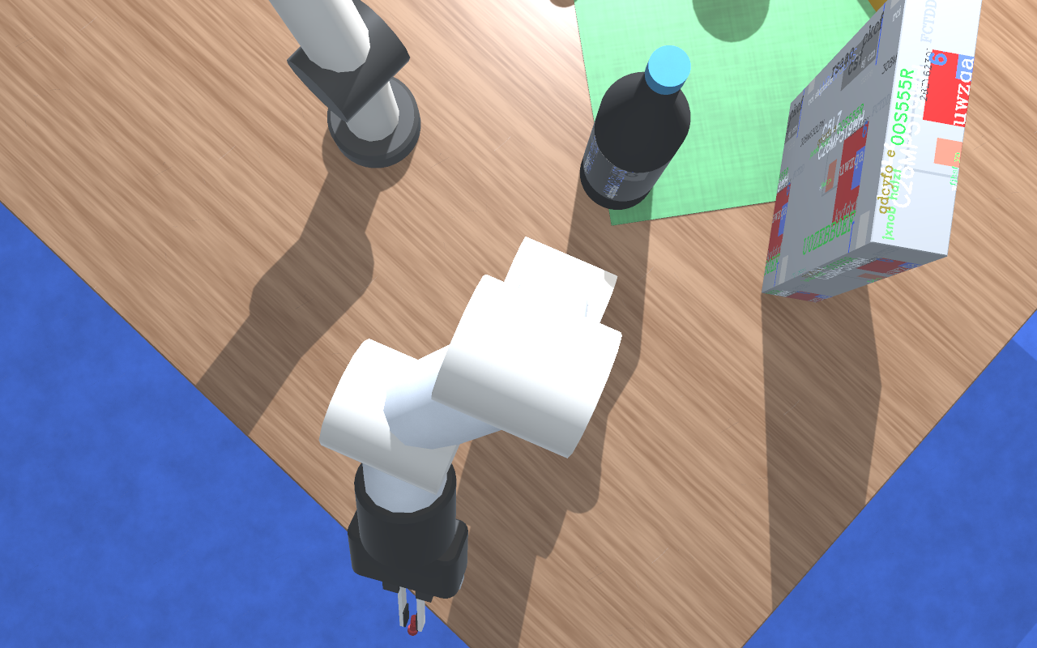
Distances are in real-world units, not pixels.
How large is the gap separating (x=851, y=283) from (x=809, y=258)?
48 millimetres

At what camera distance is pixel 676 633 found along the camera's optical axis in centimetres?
93.1

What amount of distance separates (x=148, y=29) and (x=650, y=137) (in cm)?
55.2

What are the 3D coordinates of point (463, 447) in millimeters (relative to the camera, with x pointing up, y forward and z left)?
(-122, 944, 55)

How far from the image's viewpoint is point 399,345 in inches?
37.48

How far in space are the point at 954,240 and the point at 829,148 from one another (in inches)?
9.63

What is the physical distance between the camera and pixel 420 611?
2.669ft

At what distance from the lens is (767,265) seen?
0.956 meters

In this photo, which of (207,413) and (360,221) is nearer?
(360,221)

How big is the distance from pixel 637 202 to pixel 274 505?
3.535 feet

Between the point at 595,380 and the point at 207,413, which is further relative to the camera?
the point at 207,413

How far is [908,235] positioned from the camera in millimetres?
680

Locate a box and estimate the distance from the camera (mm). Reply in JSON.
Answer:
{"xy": [875, 153], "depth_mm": 702}

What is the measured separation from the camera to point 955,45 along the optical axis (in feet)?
2.275

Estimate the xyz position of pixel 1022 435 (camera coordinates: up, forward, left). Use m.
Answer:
(-0.209, 1.792, -0.946)

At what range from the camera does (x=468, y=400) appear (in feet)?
1.702

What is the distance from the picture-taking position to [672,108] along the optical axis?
736mm

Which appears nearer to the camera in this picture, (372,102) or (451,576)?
(451,576)
